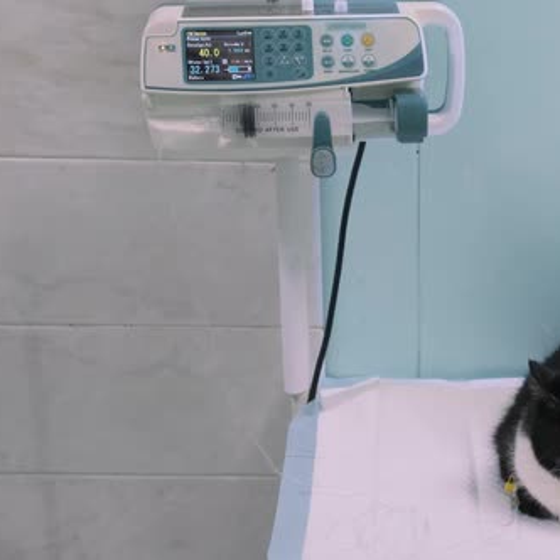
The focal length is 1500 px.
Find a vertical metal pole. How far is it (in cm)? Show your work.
Location: (296, 270)
Opposite edges: (296, 161), (297, 398)
Span in the image = sqrt((297 - 296)**2 + (398 - 161)**2) = 237 px
Actual span ~ 25.4 cm
Distance = focal length * actual span / span in the image = 1500 * 25.4 / 237 = 160.8 cm
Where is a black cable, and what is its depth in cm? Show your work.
Location: (338, 274)
Opposite edges: (311, 402), (361, 142)
Span in the image = sqrt((361 - 311)**2 + (402 - 142)**2) = 265 px
Actual span ~ 31.4 cm
Distance = focal length * actual span / span in the image = 1500 * 31.4 / 265 = 177.7 cm
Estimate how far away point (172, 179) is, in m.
1.763
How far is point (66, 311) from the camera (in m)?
1.813
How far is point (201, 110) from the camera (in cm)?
145.1
